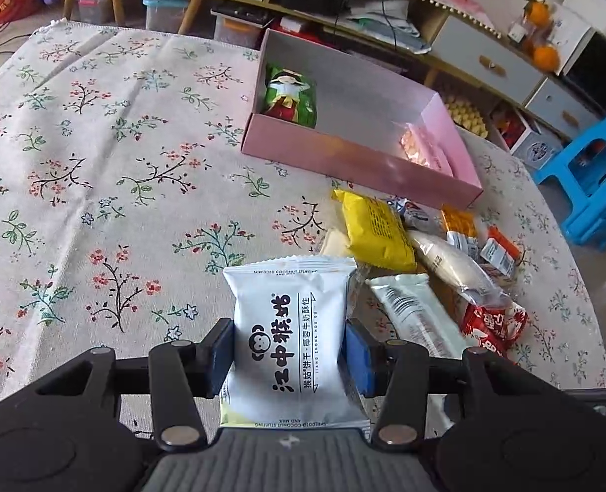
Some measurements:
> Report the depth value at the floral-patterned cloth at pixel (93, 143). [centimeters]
26.7 centimeters
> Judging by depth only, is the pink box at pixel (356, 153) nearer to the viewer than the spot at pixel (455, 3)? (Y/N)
Y
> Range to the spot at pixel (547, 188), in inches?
51.0 inches
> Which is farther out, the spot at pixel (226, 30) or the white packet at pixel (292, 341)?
the spot at pixel (226, 30)
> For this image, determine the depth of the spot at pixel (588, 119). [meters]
1.156 meters
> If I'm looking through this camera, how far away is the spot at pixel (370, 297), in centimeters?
27.2 centimeters
